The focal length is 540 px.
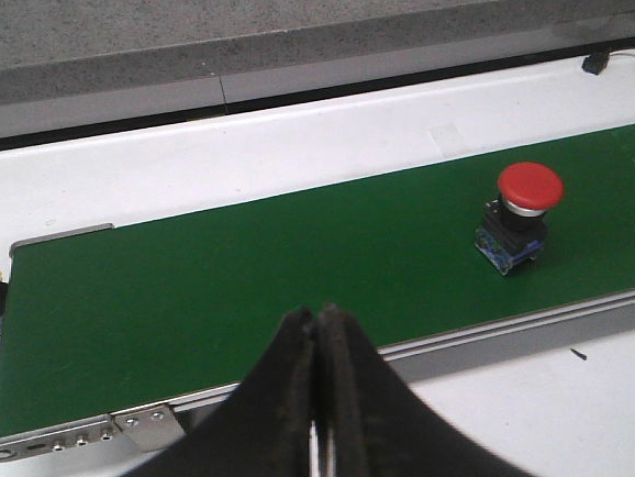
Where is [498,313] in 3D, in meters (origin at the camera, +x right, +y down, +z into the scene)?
(0.118, 0.049, 0.355)

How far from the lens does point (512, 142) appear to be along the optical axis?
551 mm

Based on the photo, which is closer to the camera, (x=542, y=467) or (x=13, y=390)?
(x=13, y=390)

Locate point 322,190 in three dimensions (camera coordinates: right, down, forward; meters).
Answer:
(0.004, -0.038, 0.431)

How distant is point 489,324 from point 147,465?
31.9 centimetres

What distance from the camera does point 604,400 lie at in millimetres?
388

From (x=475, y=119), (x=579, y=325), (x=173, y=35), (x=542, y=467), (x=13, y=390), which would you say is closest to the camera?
(x=13, y=390)

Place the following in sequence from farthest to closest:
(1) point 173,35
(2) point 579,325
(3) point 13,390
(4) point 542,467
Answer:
(1) point 173,35, (2) point 579,325, (4) point 542,467, (3) point 13,390

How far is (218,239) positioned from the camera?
407 mm

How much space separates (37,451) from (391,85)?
1.589 ft

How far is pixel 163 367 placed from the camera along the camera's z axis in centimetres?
34.7

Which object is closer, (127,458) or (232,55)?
(127,458)

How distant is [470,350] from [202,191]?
0.288 meters

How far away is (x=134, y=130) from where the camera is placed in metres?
0.585

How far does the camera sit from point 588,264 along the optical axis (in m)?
0.374

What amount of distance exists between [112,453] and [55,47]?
375mm

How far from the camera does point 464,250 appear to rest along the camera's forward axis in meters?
0.387

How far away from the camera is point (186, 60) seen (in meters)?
0.528

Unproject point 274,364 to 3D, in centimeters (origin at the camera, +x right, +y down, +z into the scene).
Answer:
(-0.7, 2.1, 9.3)

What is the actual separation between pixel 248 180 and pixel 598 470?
1.220ft

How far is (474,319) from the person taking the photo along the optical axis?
1.160ft

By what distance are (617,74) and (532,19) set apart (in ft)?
0.425
